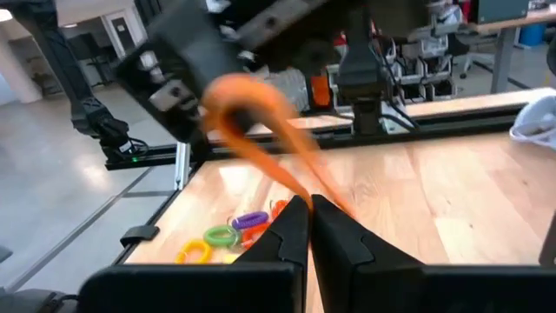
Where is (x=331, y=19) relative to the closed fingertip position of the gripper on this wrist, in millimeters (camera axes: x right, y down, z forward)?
(16, -88, 31)

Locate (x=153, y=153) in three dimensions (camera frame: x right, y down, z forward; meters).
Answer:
(-0.321, -0.011, 0.714)

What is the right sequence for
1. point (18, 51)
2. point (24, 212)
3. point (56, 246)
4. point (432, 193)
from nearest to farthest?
point (432, 193), point (56, 246), point (24, 212), point (18, 51)

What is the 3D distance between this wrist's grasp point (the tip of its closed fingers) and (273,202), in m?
0.35

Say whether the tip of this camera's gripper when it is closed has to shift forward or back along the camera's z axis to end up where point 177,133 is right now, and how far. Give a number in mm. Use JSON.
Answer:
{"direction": "forward", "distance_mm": 53}

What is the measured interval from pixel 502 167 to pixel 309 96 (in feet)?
7.38

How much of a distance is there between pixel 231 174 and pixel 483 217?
1.355ft

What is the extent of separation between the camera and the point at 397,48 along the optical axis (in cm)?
194.5

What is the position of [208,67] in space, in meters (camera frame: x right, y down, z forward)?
(-0.028, -0.036, 0.112)

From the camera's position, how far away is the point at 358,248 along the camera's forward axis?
6.5 centimetres

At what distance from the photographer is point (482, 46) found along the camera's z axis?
3.10 metres

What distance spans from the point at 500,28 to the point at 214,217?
2024 millimetres

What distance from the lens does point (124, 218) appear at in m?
2.07

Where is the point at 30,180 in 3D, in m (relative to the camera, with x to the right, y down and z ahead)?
(-2.819, 0.259, 3.154)

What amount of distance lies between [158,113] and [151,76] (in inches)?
0.76

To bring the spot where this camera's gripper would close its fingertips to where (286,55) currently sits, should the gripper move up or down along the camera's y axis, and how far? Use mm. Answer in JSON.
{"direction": "up", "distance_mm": 74}

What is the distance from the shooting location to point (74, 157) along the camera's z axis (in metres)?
3.51

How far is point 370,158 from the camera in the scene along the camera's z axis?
0.50m

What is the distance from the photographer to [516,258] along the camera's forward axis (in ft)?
0.92

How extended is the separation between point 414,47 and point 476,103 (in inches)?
60.21

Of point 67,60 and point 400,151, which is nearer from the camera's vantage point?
point 400,151

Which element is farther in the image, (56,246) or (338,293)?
(56,246)

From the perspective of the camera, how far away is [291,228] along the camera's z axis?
76 mm

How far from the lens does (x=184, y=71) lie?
123mm

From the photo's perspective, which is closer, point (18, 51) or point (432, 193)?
point (432, 193)

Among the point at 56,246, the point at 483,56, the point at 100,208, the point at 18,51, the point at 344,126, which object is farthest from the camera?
the point at 18,51

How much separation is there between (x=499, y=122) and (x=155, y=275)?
603 millimetres
